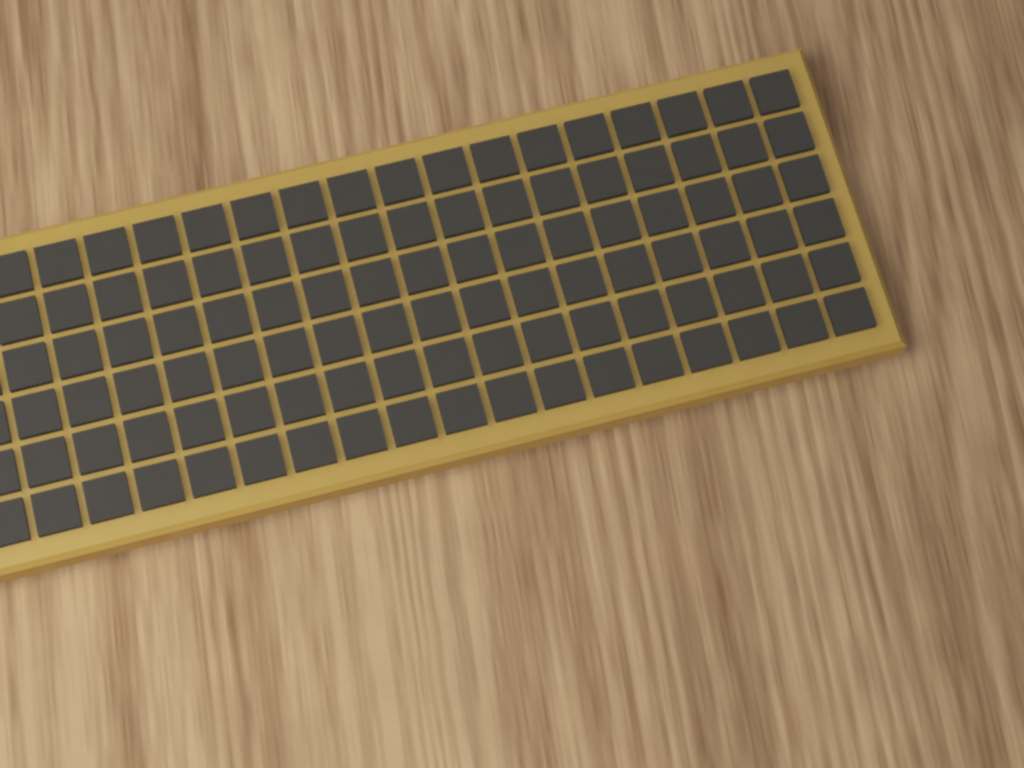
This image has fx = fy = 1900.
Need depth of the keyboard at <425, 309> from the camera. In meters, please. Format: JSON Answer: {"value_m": 0.716}
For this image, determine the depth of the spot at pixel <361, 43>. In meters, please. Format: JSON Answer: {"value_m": 0.769}
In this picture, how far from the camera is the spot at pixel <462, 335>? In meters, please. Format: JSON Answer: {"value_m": 0.716}
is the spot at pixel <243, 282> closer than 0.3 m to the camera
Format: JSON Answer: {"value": false}
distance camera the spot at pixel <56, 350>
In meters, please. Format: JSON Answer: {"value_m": 0.708}
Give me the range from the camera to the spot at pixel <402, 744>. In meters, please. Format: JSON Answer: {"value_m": 0.682}
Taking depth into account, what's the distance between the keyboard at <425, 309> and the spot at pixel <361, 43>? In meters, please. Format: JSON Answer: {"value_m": 0.125}
